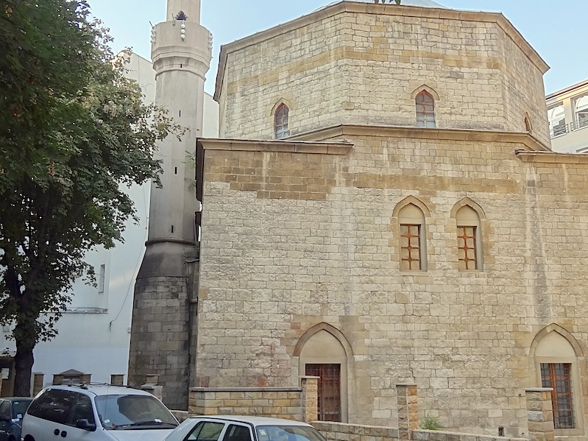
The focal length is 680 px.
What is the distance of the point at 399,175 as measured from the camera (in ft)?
55.0

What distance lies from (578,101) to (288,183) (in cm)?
1990

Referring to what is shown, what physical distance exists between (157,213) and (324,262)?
742 centimetres

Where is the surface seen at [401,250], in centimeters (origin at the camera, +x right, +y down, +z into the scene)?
(259, 72, 1644)

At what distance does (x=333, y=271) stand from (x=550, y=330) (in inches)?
211

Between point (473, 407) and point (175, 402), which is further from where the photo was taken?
point (175, 402)

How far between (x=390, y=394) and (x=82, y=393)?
7595mm

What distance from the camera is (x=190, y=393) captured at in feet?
46.2

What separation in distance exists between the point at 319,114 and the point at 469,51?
4407 millimetres

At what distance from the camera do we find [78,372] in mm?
24383

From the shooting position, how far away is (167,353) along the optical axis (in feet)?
63.6

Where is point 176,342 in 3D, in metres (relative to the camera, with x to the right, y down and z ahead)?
(-3.32, 3.43, 19.47)

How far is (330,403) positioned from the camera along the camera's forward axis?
15.5m

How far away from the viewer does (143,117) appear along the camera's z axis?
1957cm

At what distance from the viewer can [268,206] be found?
1619 centimetres

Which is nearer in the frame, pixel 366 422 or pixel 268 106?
pixel 366 422

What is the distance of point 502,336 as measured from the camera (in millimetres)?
16055

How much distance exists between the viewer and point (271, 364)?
50.3 feet

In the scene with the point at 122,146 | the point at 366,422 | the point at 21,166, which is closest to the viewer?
the point at 21,166

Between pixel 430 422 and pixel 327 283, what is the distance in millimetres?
3718

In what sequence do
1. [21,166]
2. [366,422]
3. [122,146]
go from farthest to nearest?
[122,146]
[366,422]
[21,166]

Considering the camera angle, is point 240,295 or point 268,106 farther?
point 268,106

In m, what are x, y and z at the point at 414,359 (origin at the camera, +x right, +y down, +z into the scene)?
(2.74, 3.14, 15.63)
